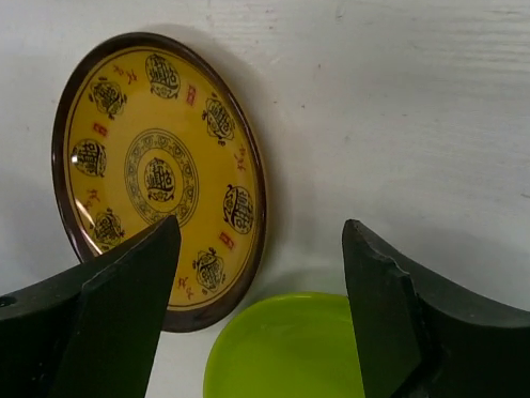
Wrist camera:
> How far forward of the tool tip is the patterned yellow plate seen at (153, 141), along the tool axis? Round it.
~7 centimeters.
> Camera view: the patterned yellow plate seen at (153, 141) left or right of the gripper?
Left.
